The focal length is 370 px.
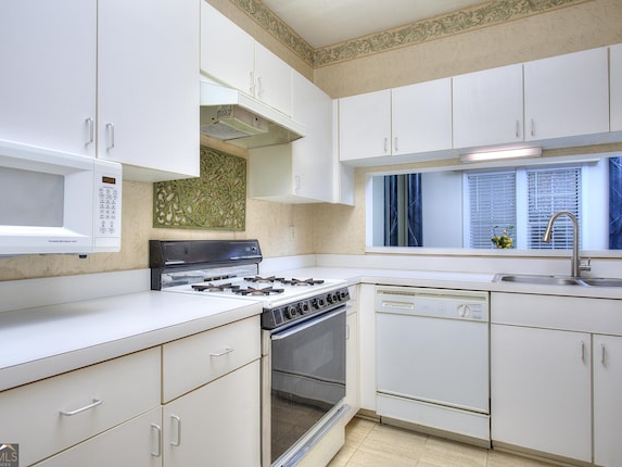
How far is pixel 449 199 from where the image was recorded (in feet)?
15.8

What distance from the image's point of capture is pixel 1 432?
71 centimetres

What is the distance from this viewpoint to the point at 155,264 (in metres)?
1.77

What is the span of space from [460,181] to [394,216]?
41.8 inches

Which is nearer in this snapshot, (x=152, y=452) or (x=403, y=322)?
(x=152, y=452)

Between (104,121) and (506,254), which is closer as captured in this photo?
(104,121)

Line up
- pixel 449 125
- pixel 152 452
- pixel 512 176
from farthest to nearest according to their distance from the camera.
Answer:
pixel 512 176, pixel 449 125, pixel 152 452

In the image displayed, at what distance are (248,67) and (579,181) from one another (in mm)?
3891

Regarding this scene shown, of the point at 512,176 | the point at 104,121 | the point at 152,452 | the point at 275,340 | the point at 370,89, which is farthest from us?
the point at 512,176

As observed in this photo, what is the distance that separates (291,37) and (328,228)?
1599 mm

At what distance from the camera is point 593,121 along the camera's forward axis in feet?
7.13

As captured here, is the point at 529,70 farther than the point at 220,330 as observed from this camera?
Yes

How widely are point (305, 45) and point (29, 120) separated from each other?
261 centimetres

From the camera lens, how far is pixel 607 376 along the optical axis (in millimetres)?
1882

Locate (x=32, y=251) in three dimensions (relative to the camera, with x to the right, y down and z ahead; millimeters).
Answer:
(-793, 51, 1015)

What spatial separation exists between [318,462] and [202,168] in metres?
1.66

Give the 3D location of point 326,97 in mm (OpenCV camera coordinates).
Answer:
(115, -1049, 2841)

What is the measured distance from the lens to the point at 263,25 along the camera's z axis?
265 centimetres

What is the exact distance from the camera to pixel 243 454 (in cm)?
138

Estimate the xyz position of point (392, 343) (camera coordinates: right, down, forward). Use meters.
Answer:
(0.52, 0.70, 2.36)

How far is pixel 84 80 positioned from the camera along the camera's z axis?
1.18 metres

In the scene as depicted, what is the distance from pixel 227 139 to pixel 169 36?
75 cm

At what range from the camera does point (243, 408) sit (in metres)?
1.38
